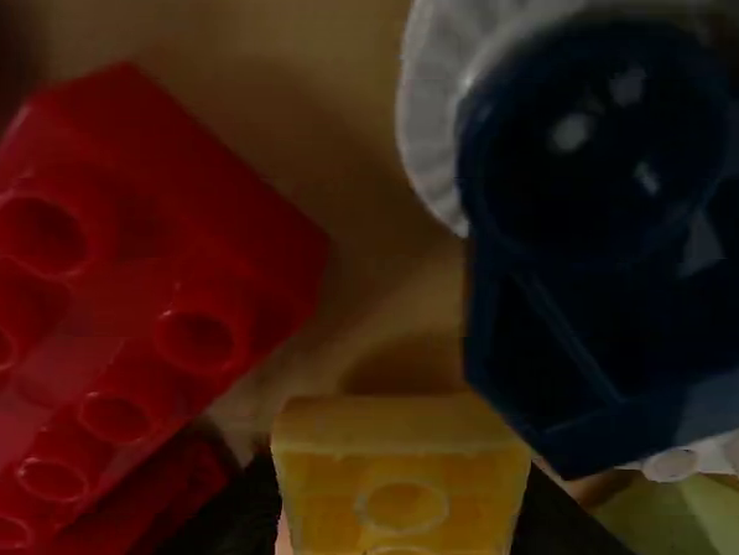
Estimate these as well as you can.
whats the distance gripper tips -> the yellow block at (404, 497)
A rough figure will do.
0.03 metres.
